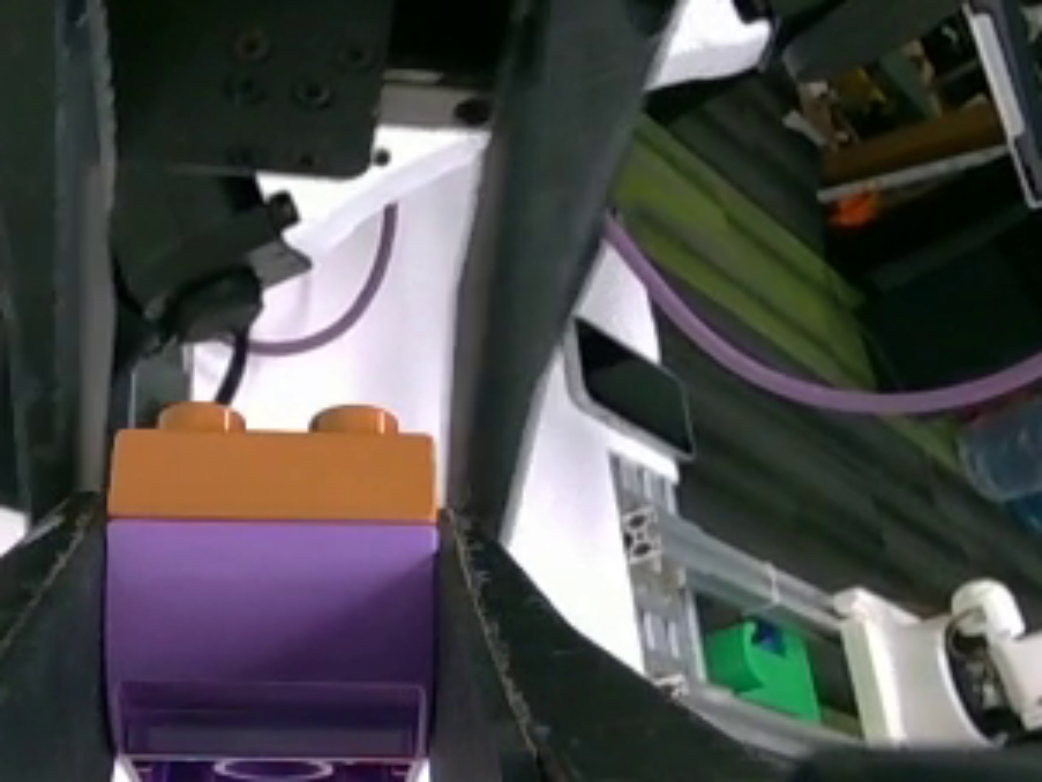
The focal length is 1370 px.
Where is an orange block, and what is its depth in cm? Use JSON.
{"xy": [354, 468], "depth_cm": 13.3}
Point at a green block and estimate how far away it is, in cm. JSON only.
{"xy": [756, 659], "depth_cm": 96.9}
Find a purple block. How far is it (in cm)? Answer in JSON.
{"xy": [271, 648], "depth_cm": 13.1}
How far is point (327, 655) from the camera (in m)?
0.131
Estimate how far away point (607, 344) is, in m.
1.000
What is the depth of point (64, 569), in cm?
12.0
